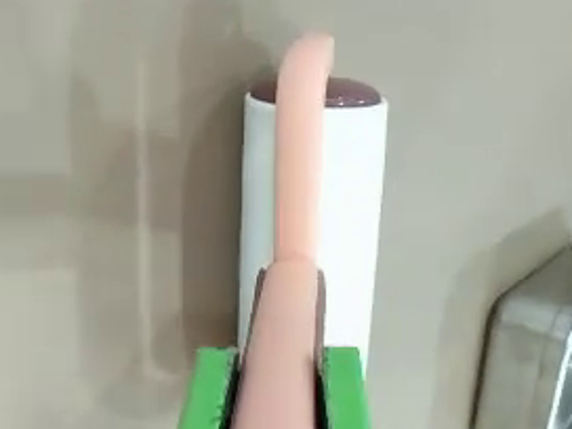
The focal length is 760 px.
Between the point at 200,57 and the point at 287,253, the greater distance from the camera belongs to the point at 200,57.
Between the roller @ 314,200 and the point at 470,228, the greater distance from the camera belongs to the point at 470,228.
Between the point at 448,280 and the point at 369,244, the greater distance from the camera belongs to the point at 448,280.
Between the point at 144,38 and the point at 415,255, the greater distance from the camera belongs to the point at 415,255.
